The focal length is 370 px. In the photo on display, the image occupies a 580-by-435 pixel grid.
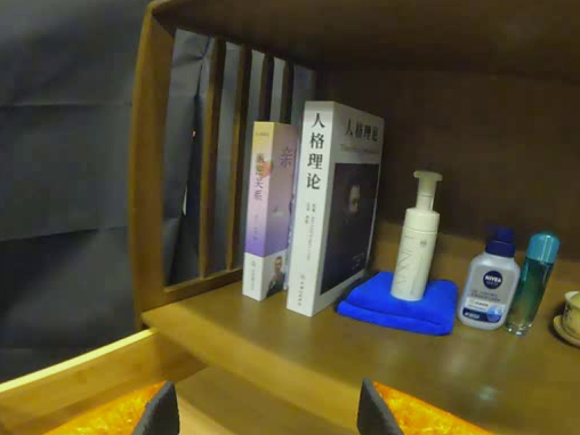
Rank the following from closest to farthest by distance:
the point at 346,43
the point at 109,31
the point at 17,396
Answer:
the point at 17,396 < the point at 346,43 < the point at 109,31

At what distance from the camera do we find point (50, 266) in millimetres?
790

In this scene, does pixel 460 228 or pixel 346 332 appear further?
pixel 460 228

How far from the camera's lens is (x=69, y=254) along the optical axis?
821 mm

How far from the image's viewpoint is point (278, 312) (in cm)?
41.5

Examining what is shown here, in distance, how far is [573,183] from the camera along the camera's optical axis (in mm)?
389

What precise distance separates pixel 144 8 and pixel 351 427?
1138 millimetres

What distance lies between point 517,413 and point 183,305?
1.227 ft

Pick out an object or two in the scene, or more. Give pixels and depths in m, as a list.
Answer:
- countertop (338, 352): 0.337 m
- pump bottle (418, 238): 0.424 m
- pulled-open drawer (75, 375): 0.292 m
- folded blue cloth (397, 306): 0.398 m

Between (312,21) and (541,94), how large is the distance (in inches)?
12.63

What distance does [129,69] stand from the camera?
853 mm

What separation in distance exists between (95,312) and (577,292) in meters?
1.035

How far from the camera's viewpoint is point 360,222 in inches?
18.33

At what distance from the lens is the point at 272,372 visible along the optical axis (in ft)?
0.980

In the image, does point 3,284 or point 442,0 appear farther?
point 3,284

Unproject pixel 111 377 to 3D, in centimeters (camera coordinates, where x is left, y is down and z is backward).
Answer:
(18.7, 18.9, -32.5)

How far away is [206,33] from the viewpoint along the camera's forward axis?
38.5cm

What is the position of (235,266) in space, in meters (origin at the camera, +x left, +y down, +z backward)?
(0.073, 0.076, -0.497)
